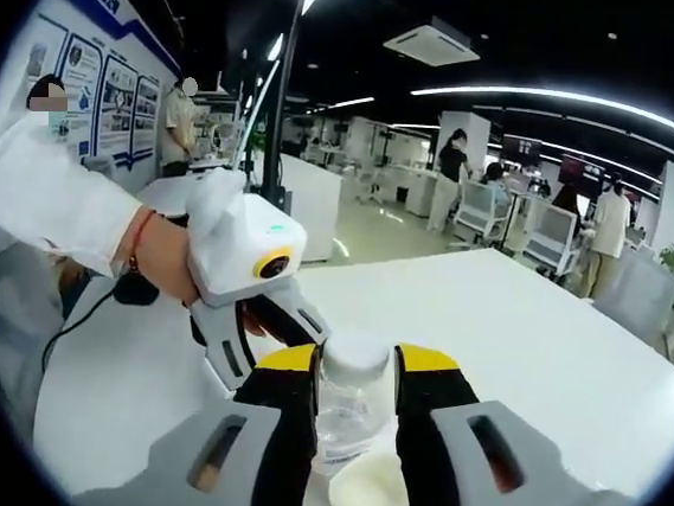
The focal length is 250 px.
Which of these two is further from the camera: point (x=498, y=128), point (x=217, y=173)? -> point (x=498, y=128)
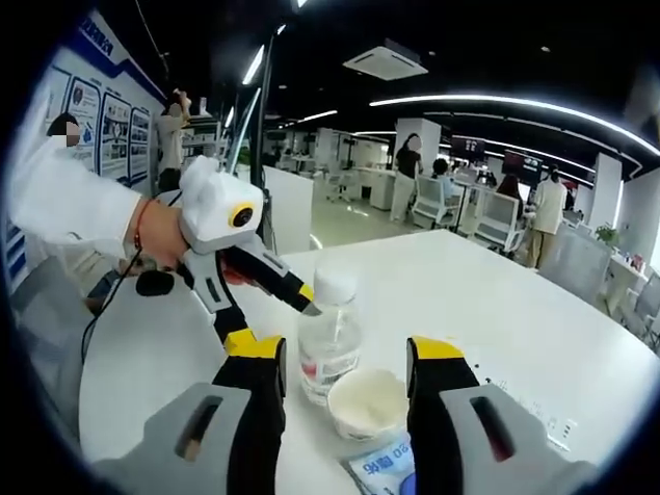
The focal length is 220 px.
Which of these two is further from the camera: point (x=436, y=146), point (x=491, y=96)? -> point (x=436, y=146)
